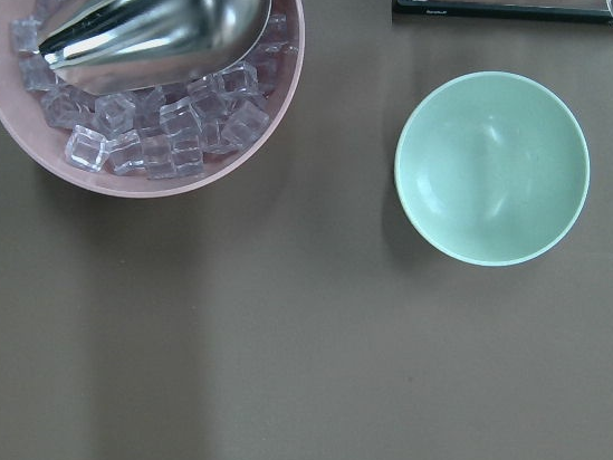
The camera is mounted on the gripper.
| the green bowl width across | 13.2 cm |
